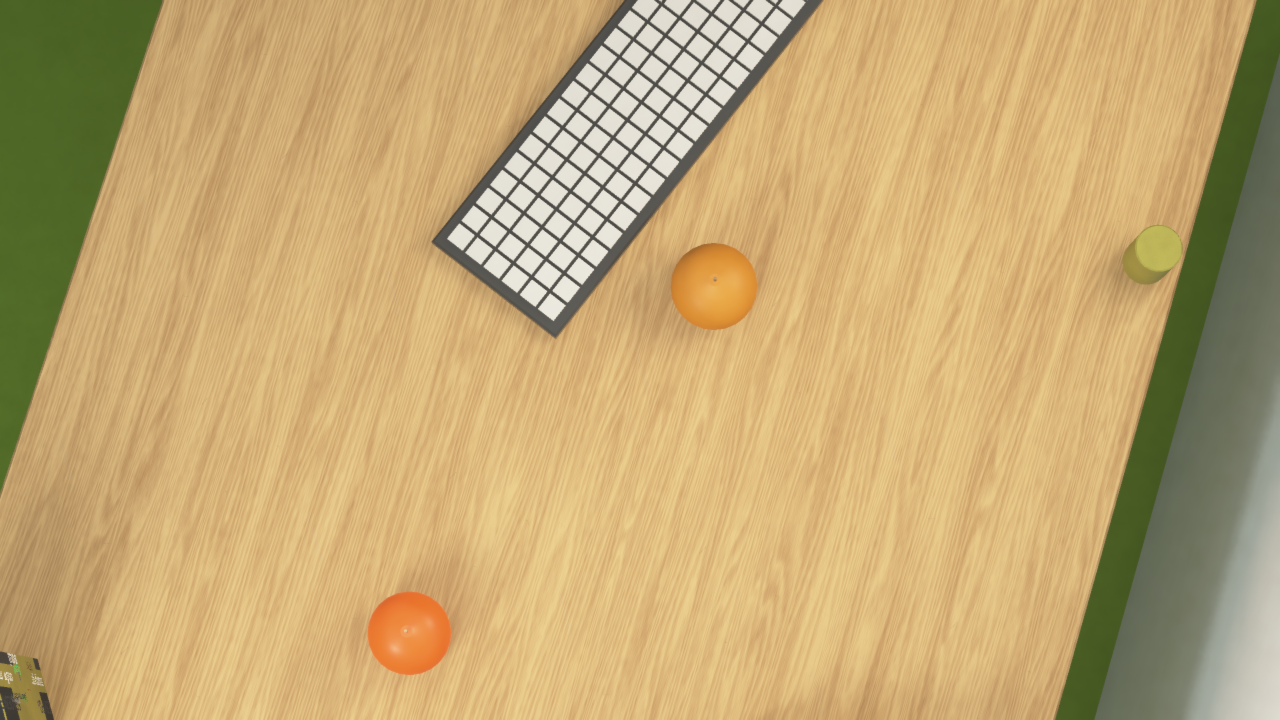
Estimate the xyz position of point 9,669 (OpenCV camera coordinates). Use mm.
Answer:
(-485, 238, 2355)

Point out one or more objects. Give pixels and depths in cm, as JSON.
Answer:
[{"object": "keyboard", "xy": [613, 147], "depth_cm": 252.6}]

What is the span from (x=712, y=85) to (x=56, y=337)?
1.903ft

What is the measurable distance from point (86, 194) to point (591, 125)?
0.846 m

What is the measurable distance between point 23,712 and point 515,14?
701 mm

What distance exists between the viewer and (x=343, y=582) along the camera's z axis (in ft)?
8.183

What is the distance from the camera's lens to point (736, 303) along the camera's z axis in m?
2.468

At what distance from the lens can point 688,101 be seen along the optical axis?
253.1 cm

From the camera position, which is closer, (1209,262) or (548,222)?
(548,222)

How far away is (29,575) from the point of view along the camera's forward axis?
2495 mm

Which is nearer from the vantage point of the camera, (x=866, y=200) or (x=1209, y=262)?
(x=866, y=200)

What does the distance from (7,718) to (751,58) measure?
806 mm

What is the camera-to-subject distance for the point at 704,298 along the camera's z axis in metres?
2.463

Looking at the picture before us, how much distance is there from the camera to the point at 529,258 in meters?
2.513

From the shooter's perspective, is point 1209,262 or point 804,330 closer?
point 804,330

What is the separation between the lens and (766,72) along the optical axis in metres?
2.547

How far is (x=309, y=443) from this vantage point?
251.0cm

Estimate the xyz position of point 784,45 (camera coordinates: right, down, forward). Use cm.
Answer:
(12.0, -26.1, 254.2)
